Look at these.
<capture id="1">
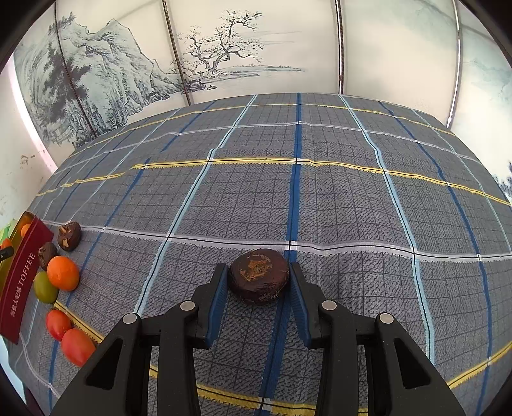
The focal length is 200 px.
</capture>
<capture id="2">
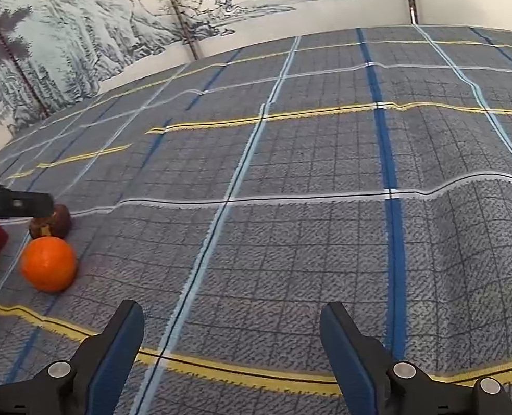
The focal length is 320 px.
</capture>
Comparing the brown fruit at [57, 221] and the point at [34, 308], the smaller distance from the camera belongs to the point at [34, 308].
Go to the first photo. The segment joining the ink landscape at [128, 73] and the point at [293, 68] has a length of 0.564 m.
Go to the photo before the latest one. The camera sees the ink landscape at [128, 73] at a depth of 0.442 m.
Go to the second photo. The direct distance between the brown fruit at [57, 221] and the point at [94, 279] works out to 0.083 m.
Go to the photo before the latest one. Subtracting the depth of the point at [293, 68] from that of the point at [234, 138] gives -0.181 m.
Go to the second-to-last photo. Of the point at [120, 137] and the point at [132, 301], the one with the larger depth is the point at [120, 137].
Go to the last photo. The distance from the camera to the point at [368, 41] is 0.406 m.
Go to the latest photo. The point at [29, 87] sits 0.718 m from the camera.
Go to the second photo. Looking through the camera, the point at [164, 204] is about 0.230 m away.
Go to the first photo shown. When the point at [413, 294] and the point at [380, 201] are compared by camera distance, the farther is the point at [380, 201].
